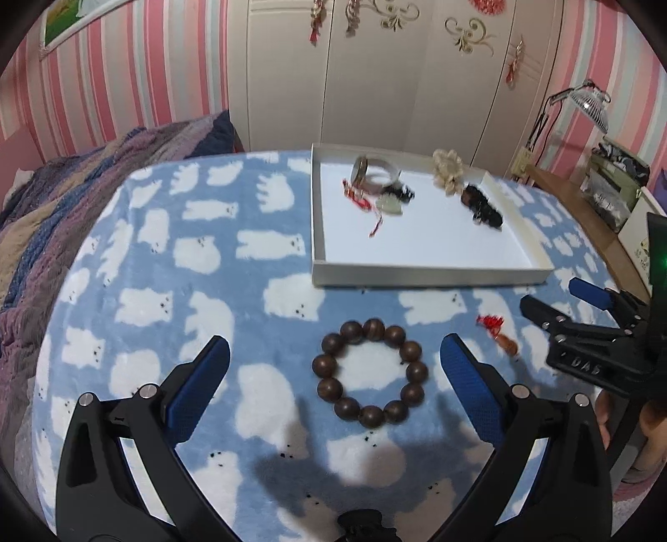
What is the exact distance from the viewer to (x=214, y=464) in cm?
13.3

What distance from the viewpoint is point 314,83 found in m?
0.840

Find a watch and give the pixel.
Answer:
(373,173)

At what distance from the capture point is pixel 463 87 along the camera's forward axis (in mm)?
849

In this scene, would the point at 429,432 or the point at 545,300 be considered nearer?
the point at 429,432

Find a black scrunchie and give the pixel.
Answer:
(482, 207)

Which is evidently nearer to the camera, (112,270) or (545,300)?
(112,270)

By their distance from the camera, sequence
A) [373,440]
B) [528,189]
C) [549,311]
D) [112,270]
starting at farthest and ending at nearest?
[528,189] > [112,270] > [373,440] > [549,311]

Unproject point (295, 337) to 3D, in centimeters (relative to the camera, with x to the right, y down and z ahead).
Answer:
(-3.2, 6.0, 21.2)

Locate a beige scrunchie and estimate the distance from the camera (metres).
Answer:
(448, 171), 0.393 metres

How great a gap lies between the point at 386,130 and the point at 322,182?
879 mm

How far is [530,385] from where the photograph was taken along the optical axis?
0.192 m

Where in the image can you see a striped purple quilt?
(63, 196)

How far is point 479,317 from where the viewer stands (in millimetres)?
242

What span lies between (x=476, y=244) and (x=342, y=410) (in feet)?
0.911

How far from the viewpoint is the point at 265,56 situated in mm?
718

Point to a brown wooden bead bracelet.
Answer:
[370,372]

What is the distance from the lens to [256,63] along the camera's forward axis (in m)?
0.733

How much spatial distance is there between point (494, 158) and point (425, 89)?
590 millimetres

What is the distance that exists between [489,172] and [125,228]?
5.221 ft

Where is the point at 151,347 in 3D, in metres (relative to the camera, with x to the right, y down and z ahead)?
(-0.163, 0.073, 0.180)

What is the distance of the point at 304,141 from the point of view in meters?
1.044

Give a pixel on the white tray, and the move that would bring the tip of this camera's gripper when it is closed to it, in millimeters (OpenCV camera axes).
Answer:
(417, 276), offset (82, -25, 112)
